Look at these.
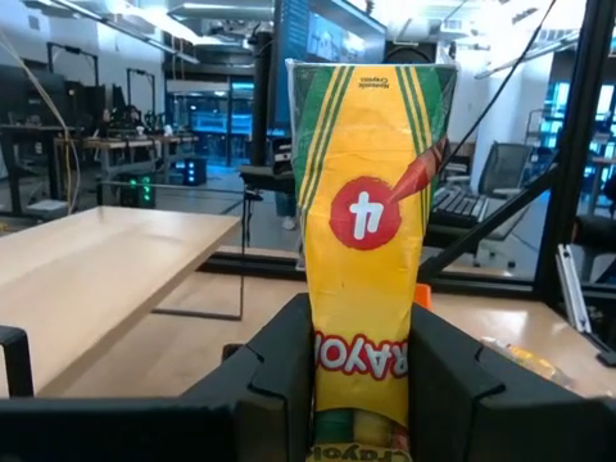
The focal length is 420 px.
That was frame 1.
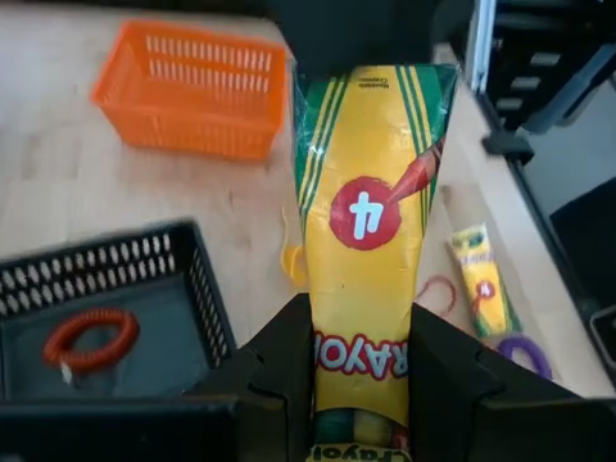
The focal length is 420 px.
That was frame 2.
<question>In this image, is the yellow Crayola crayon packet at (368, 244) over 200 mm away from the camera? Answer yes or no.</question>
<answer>no</answer>
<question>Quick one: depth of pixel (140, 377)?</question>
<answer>273 mm</answer>
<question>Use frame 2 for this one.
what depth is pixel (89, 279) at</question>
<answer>281 mm</answer>
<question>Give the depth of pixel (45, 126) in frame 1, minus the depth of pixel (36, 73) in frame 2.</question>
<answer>3047 mm</answer>
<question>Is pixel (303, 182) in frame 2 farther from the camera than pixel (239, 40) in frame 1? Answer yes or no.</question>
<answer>no</answer>
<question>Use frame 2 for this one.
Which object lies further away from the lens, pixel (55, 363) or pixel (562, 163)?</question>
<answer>pixel (562, 163)</answer>
